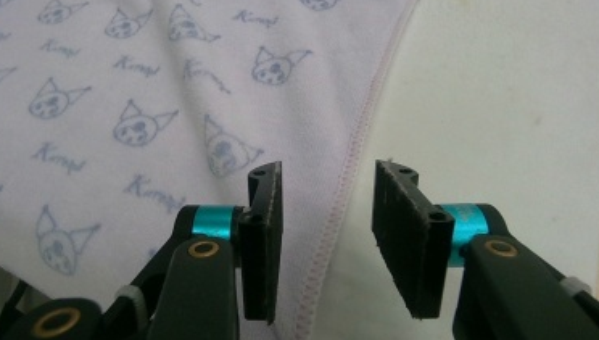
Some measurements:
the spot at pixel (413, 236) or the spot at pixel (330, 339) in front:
The spot at pixel (413, 236)
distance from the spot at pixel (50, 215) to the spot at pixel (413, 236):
141 mm
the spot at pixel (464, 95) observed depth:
155 mm
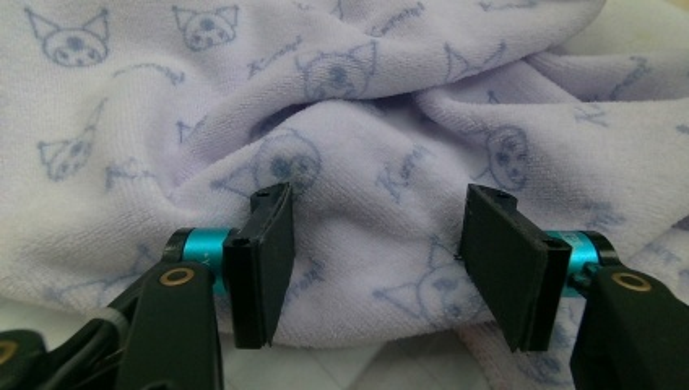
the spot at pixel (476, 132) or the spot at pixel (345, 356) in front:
The spot at pixel (345, 356)
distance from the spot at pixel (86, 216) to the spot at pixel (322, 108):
67 mm
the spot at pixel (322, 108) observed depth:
103 mm
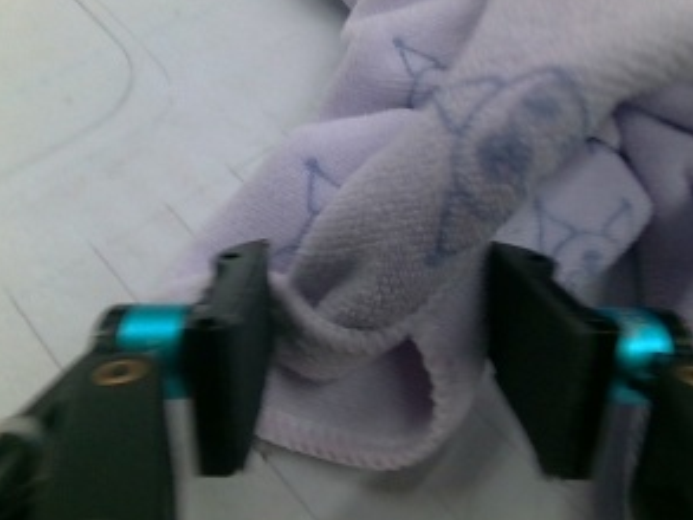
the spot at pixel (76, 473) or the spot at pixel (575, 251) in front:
The spot at pixel (76, 473)
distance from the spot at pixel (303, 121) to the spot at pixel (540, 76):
80 mm
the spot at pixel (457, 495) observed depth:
103 mm
